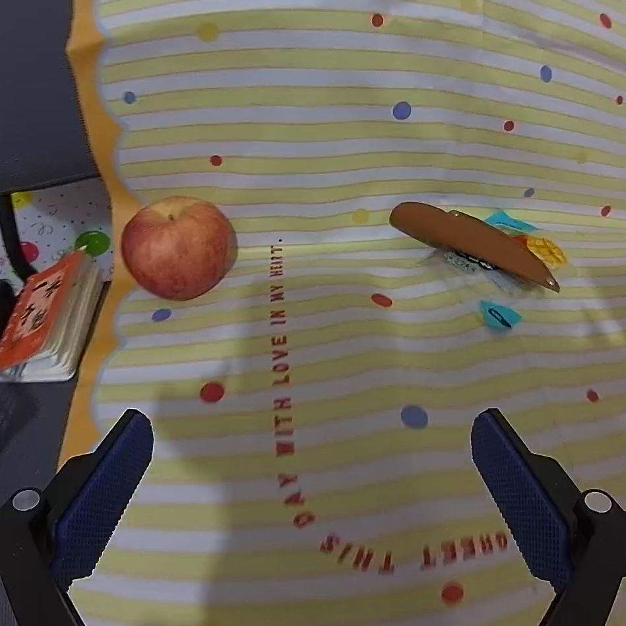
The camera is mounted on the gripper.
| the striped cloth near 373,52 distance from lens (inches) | 9 |
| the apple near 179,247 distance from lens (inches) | 10 |
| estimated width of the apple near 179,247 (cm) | 8 |
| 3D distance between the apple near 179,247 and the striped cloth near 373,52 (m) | 0.19 |
